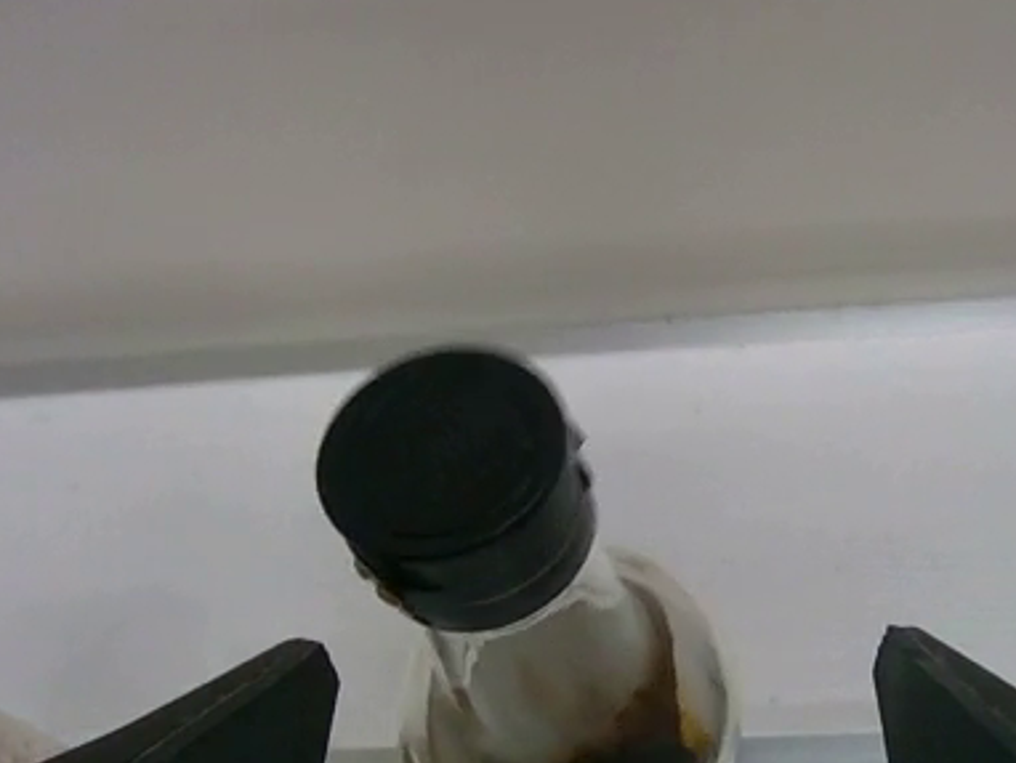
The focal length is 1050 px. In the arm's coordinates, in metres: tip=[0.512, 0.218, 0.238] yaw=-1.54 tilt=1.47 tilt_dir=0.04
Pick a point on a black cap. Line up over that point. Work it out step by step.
Black cap: at (453, 479)
Where the gripper would land: (602, 657)
Offset right in the picture ≈ -0.011 m
Offset up in the picture ≈ 0.004 m
Picture right, in the arm's axes = (cos(yaw), sin(yaw)) = (cos(-1.54), sin(-1.54)) = (0.031, -1.000)
Picture up, in the arm's axes = (-sin(yaw), cos(yaw)) = (1.000, 0.031)
Move = offset right × picture right + offset up × picture up = -0.011 × (0.031, -1.000) + 0.004 × (1.000, 0.031) = (0.004, 0.011) m
New position = tip + move = (0.512, 0.218) + (0.004, 0.011) = (0.516, 0.229) m
Length of the move = √(0.004² + 0.011²) = 0.012 m
Already lined up (within 0.02 m)? 0.012 < 0.02, so yes
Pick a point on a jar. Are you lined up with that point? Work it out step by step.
Jar: at (570, 713)
Where the gripper would land: (602, 657)
Offset right in the picture ≈ -0.009 m
Offset up in the picture ≈ 0.001 m
Picture right, in the arm's axes = (cos(yaw), sin(yaw)) = (cos(-1.54), sin(-1.54)) = (0.031, -1.000)
Picture up, in the arm's axes = (-sin(yaw), cos(yaw)) = (1.000, 0.031)
Move = offset right × picture right + offset up × picture up = -0.009 × (0.031, -1.000) + 0.001 × (1.000, 0.031) = (0.001, 0.009) m
New position = tip + move = (0.512, 0.218) + (0.001, 0.009) = (0.513, 0.227) m
Length of the move = √(0.001² + 0.009²) = 0.009 m
Lined up (within 0.02 m)? 0.009 < 0.02, so yes
